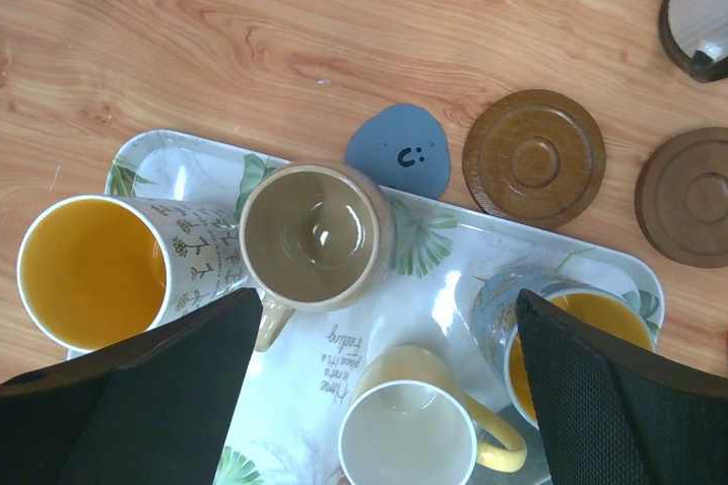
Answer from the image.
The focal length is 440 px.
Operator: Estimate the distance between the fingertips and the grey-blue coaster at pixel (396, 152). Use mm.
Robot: 217 mm
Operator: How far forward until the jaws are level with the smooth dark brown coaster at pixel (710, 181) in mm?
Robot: 173 mm
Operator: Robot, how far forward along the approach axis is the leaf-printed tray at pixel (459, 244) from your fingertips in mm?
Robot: 141 mm
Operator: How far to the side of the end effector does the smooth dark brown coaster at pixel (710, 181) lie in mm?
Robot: 248 mm to the right
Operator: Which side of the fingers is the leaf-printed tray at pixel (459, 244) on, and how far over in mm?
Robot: 53 mm to the right
